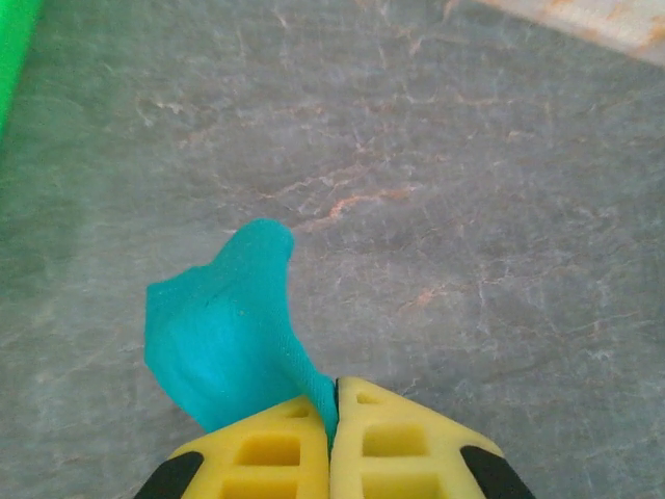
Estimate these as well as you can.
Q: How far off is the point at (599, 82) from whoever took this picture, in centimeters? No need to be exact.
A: 48 cm
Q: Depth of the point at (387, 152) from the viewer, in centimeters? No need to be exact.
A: 39 cm
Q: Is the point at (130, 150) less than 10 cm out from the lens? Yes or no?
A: no
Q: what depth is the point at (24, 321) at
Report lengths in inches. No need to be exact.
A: 12 in
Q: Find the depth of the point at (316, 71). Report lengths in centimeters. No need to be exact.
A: 39 cm
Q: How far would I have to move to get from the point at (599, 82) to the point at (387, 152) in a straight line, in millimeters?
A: 299 mm
